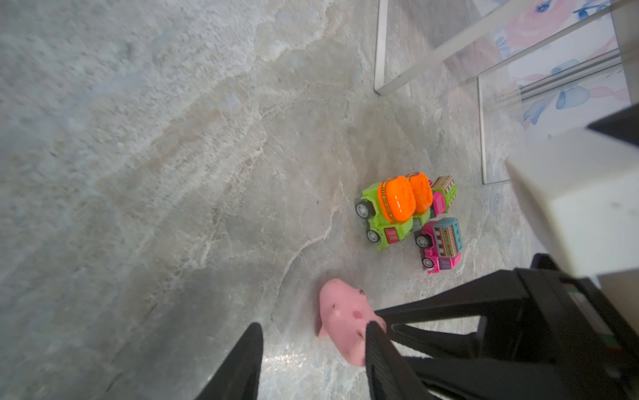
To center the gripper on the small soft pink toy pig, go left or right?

right

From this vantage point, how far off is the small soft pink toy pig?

roughly 5.1 inches

